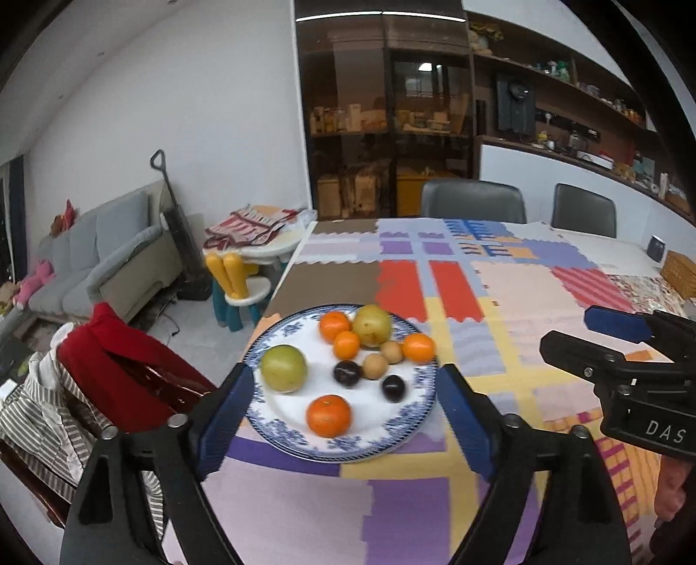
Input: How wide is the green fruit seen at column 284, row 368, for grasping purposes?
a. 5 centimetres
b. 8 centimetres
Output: a
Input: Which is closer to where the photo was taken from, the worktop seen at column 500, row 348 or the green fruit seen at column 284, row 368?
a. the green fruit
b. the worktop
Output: a
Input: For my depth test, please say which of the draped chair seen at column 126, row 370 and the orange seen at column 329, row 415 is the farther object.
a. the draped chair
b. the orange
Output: a
